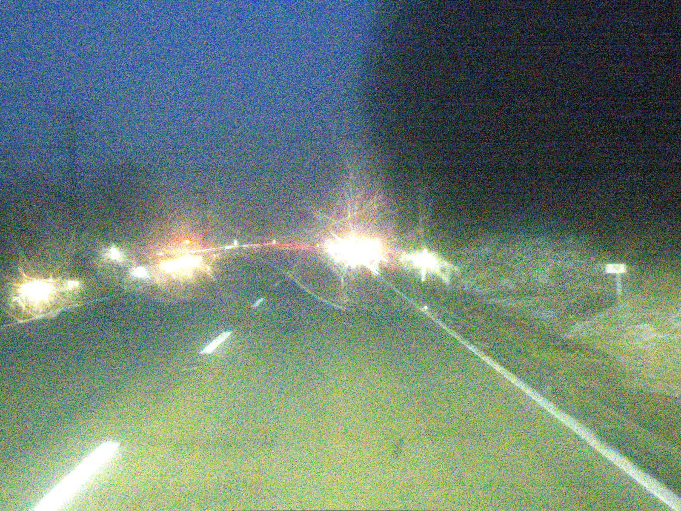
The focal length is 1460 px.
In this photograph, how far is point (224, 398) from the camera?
13.3 meters

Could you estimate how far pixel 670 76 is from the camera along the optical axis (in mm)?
28055

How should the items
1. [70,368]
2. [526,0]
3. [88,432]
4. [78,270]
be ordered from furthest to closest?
[78,270] > [526,0] > [70,368] > [88,432]

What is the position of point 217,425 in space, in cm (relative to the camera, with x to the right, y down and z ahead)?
(-96, 132, 1142)

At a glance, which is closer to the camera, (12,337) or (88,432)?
(88,432)

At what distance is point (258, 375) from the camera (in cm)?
1514

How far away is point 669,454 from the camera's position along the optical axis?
9878 millimetres

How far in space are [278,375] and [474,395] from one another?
260 centimetres

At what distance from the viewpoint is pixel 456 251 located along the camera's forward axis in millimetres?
42705

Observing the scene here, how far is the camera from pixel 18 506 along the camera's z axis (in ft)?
26.6

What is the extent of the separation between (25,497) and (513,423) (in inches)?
185

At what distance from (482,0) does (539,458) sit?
3799 cm

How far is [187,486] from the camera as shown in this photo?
8.68 m

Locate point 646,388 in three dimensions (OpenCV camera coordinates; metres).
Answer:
(2.74, 1.19, 13.11)

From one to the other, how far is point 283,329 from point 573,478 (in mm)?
13168

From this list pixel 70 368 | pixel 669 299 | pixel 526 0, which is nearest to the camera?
pixel 70 368

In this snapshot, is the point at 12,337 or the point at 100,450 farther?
the point at 12,337

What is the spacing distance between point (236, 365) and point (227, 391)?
10.9ft

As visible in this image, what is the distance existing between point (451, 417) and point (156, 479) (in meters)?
3.69

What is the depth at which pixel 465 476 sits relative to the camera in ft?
29.8

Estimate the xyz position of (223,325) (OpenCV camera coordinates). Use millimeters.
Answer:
(-1892, 1132, 23582)

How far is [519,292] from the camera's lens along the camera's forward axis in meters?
32.5

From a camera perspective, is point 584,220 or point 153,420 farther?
point 584,220
